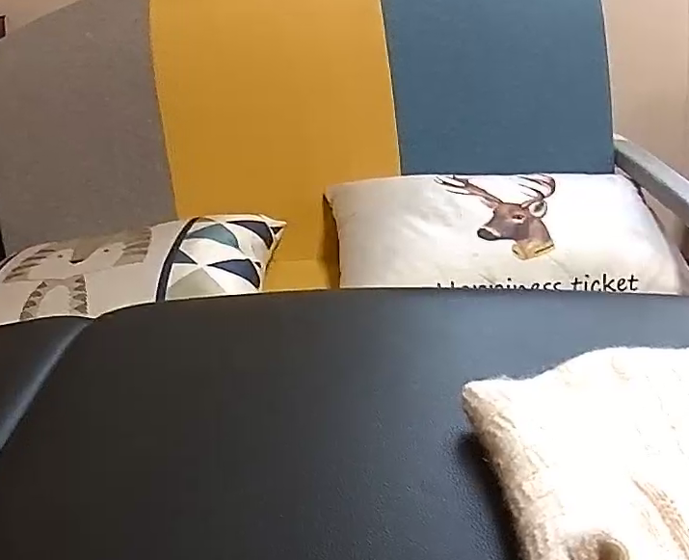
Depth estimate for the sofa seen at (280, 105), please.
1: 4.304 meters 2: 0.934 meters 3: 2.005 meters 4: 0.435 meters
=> 2
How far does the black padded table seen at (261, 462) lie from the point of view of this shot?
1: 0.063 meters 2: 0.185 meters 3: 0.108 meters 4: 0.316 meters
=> 4
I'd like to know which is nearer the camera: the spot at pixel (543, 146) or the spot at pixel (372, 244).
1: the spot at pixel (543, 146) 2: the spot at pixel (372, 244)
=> 2
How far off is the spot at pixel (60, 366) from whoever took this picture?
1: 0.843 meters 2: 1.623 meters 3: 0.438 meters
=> 3
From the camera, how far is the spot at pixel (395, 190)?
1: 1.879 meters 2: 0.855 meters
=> 2
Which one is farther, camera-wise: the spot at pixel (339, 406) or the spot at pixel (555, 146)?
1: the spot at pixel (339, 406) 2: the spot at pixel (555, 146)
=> 2
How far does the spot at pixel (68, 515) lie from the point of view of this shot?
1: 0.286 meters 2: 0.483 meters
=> 1
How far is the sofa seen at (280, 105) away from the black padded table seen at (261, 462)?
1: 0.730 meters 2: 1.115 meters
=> 1
